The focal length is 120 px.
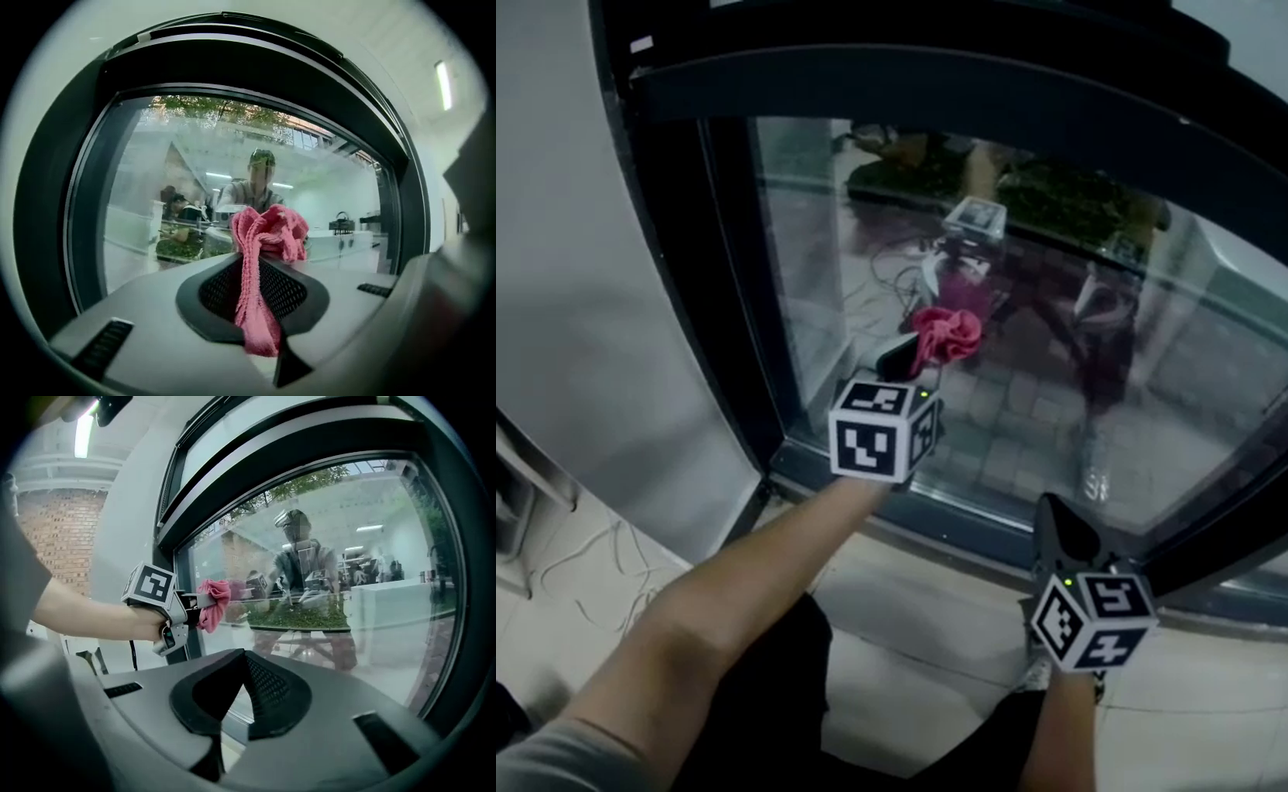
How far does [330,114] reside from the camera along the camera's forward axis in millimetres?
188

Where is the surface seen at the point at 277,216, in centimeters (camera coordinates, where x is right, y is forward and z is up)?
(2.5, 10.2, -1.9)

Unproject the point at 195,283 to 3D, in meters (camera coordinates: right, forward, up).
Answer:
(-0.030, 0.053, -0.049)

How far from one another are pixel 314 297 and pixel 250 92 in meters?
0.27

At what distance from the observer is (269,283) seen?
7.9 cm

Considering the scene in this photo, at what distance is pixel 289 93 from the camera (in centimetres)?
16.5

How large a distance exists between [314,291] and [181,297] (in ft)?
0.21

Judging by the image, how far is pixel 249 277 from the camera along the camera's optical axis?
8.5 centimetres

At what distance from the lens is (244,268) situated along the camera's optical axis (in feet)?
0.29

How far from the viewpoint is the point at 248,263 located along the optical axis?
89 mm

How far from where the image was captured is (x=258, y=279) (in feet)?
0.29

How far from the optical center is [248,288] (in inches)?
3.23

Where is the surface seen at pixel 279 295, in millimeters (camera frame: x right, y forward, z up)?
(22, 68, -72)

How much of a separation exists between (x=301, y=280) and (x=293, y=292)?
0.038ft

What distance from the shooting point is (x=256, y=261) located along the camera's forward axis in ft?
0.29
